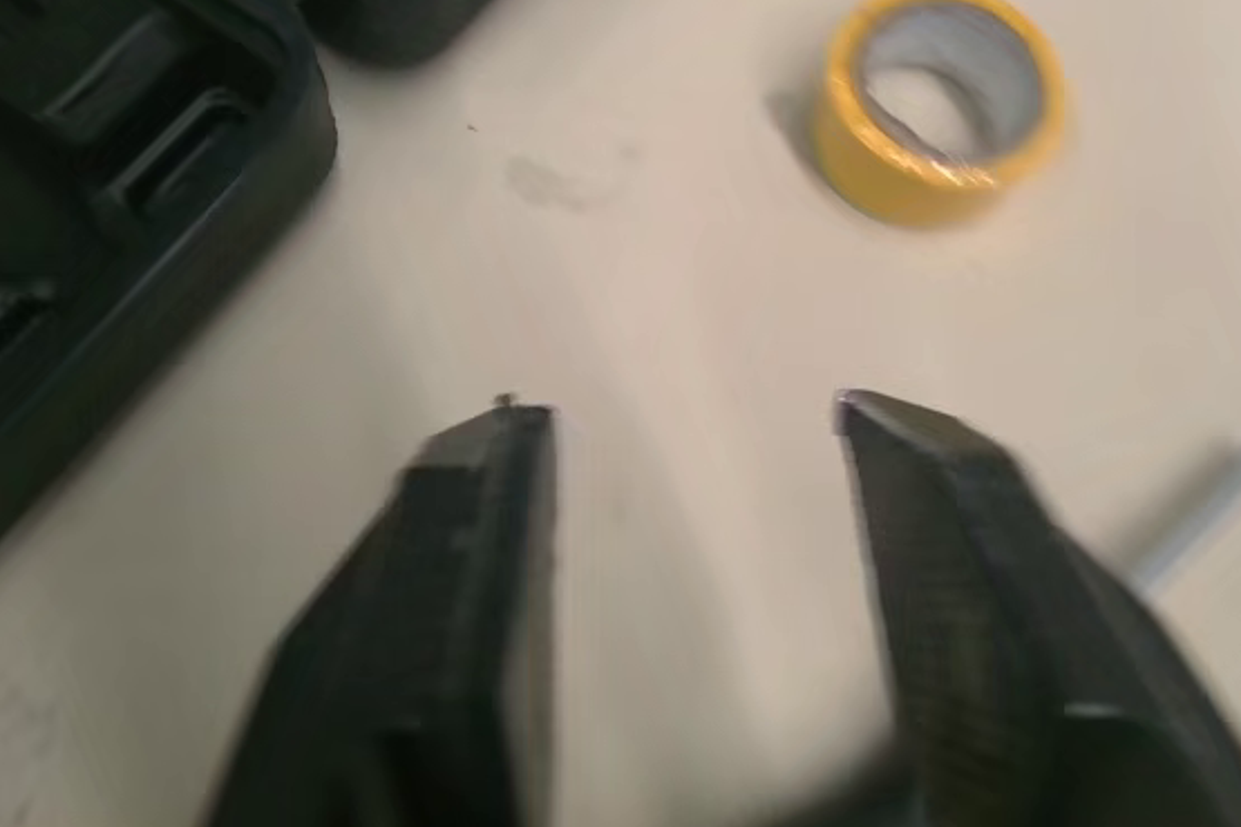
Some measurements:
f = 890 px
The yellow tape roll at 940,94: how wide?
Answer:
1.8in
